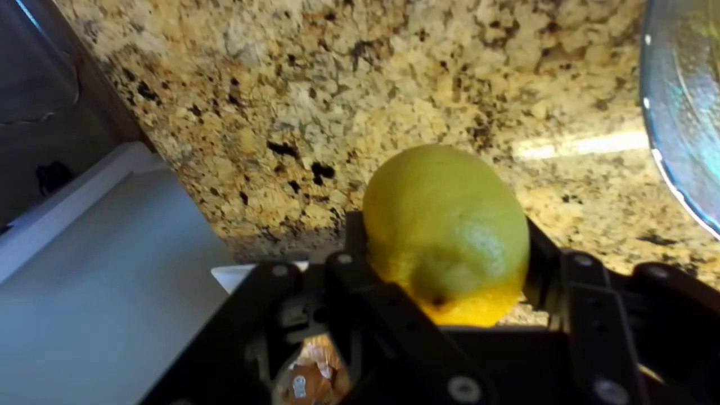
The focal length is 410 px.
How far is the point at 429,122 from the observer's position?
0.32m

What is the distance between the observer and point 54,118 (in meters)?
1.95

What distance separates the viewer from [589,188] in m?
0.31

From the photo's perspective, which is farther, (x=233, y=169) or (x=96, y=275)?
(x=96, y=275)

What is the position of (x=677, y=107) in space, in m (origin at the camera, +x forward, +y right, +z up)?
(0.178, 0.136, 0.042)

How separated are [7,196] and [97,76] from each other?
136.6cm

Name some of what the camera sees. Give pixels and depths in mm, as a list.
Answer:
- bench [394, 84]: 306 mm
- bowl [683, 112]: 183 mm

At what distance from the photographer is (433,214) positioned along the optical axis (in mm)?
127

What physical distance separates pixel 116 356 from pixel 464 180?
1.21 metres

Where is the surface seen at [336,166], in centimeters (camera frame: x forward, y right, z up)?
(37.2, -2.3, 3.4)

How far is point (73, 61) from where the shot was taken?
5.524ft

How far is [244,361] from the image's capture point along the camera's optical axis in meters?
0.08

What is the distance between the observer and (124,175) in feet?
5.92

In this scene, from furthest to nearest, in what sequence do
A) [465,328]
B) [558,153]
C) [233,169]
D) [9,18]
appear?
1. [9,18]
2. [233,169]
3. [558,153]
4. [465,328]

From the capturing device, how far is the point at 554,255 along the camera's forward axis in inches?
5.14

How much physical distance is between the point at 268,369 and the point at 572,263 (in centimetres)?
9.1

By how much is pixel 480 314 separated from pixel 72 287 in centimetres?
156.0
